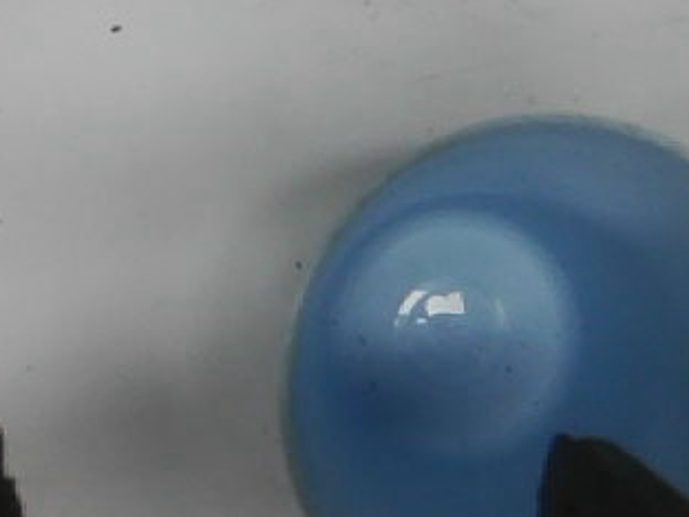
Q: At what distance from the camera does point column 531, row 396 appear? Use a full sentence.
A: By my estimate, point column 531, row 396 is 0.229 metres from the camera.
Q: Taking 0.094 metres as the threshold, is point column 400, row 58 beyond it from the camera? Write 1 for yes and 0 for no.
A: 1
Q: Could you work out the distance between point column 400, row 58 and point column 221, row 56? Use a full sentence.
A: The real-world distance between point column 400, row 58 and point column 221, row 56 is approximately 0.038 metres.
Q: Distance from camera to point column 115, row 204: does it exceed 0.1 metres? Write 1 for yes and 0 for no.
A: 1
